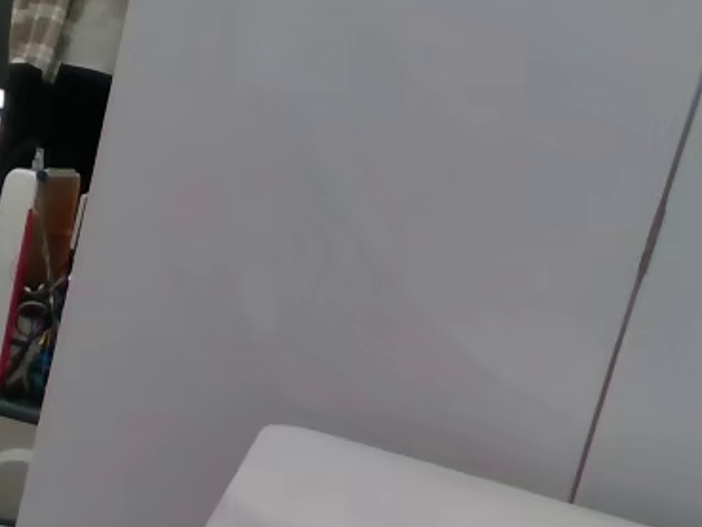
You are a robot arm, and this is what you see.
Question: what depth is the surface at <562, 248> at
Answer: 74.4 cm.

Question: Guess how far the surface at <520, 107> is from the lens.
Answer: 73.5 cm.

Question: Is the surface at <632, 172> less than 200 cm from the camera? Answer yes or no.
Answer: Yes.

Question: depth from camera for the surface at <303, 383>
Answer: 77.2 cm.

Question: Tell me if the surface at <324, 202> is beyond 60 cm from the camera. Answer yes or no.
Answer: Yes.

